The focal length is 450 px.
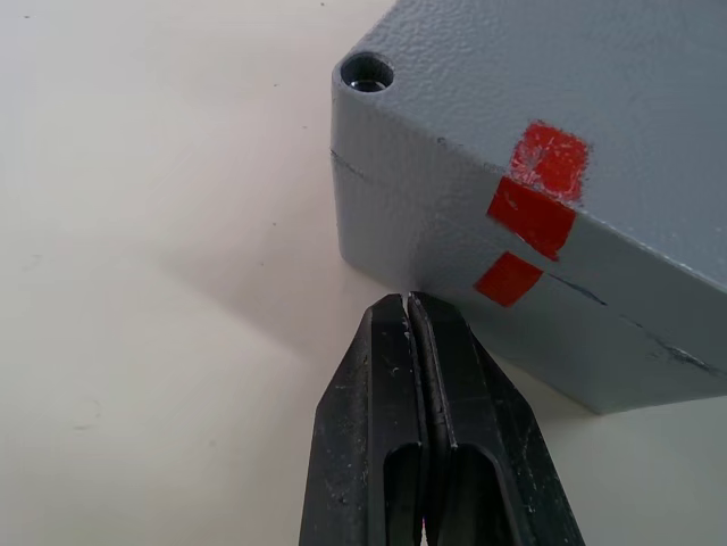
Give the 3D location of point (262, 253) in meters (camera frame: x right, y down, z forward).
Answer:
(-0.025, -0.004, 0.109)

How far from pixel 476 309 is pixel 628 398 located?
33 mm

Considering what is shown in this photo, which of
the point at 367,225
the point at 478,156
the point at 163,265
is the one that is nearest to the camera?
the point at 478,156

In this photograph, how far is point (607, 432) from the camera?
0.305ft

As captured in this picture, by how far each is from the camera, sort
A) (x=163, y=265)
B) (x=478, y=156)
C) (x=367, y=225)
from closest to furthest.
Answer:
(x=478, y=156)
(x=367, y=225)
(x=163, y=265)

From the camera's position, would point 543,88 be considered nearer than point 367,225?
Yes

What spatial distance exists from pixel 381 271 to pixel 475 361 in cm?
3.6

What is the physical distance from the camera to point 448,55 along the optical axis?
64 millimetres

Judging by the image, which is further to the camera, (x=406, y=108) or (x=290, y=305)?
(x=290, y=305)

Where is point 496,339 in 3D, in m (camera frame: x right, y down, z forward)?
(0.027, 0.014, 0.091)

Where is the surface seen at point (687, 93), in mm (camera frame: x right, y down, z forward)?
(49, -27, 67)

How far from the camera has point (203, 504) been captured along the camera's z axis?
85mm

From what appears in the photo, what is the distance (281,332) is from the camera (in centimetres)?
10.1

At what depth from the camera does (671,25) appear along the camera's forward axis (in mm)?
69

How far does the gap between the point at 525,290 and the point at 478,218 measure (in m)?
0.018

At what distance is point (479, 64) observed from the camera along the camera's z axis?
0.064 metres

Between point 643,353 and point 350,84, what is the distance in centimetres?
6.2

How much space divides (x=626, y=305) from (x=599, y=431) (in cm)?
4.1

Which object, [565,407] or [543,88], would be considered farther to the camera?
[565,407]

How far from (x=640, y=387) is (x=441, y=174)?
0.055 m

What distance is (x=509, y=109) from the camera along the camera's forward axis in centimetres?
6.2

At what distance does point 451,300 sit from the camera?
8.8 centimetres

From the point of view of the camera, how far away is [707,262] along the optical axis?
5.5 centimetres
